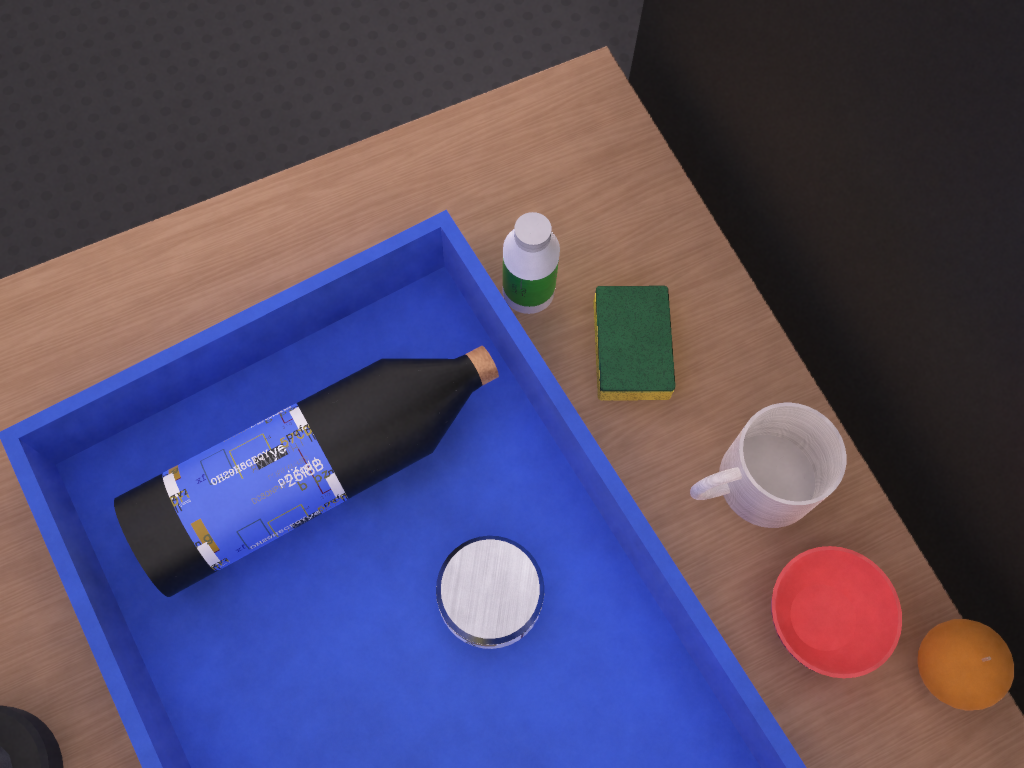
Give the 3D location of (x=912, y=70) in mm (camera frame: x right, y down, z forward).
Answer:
(267, -209, 680)

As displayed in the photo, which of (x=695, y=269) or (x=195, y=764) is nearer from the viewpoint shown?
(x=195, y=764)

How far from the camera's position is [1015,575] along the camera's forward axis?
81.2cm

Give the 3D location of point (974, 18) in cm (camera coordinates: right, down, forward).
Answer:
(27.6, -21.8, 60.9)

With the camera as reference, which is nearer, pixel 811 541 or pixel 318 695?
pixel 318 695

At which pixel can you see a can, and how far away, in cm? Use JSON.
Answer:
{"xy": [490, 591], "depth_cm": 79.2}

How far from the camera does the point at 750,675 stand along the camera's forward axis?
810mm

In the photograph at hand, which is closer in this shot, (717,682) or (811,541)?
(717,682)

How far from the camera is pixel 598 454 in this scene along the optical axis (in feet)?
2.609

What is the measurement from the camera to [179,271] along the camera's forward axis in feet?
3.050

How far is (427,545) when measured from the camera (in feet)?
2.755

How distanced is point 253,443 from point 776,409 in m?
0.412

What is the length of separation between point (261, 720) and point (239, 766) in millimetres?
36

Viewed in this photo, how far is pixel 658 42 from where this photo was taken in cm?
101.7

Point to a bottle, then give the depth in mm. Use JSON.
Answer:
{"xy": [530, 264], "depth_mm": 841}

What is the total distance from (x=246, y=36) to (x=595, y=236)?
1219 millimetres

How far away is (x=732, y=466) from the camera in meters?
0.819

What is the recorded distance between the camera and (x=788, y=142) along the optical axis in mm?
864

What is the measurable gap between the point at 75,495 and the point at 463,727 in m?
0.375
